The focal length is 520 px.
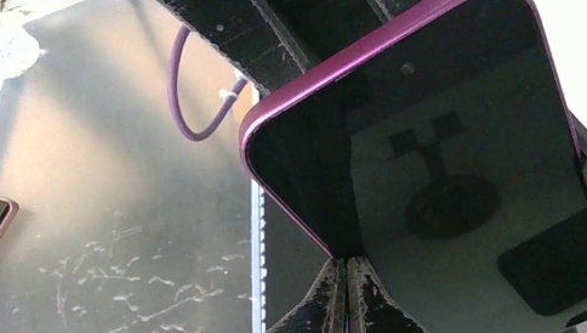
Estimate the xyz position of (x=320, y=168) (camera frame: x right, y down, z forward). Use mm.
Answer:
(6, 1, 114)

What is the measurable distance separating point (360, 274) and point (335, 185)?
0.075 feet

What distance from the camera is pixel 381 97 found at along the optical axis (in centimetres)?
10.4

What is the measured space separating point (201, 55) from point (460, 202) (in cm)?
48.1

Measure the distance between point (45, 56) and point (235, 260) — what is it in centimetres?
42.3

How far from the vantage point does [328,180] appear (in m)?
0.12

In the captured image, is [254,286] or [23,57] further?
[23,57]

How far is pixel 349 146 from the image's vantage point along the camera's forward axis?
11.1 centimetres

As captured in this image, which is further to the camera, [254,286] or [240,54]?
[254,286]

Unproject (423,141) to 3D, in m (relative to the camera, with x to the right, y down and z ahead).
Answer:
(0.029, -0.005, 0.113)

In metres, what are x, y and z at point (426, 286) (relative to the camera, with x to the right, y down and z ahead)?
(0.039, 0.035, 0.149)

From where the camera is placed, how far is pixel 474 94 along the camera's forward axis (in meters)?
0.11

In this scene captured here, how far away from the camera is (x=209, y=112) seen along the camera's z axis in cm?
52.2

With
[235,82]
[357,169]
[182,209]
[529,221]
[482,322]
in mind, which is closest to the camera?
[357,169]

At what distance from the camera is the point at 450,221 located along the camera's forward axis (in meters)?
0.13

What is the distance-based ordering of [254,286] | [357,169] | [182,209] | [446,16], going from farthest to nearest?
1. [182,209]
2. [254,286]
3. [357,169]
4. [446,16]

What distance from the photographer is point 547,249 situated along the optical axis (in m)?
0.15

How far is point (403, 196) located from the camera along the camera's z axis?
12.3 cm

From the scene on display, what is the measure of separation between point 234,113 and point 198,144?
4.4cm

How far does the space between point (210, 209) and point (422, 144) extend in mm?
359

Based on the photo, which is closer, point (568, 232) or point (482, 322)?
point (568, 232)

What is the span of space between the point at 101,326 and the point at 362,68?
0.40 m

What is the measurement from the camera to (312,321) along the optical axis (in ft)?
0.31
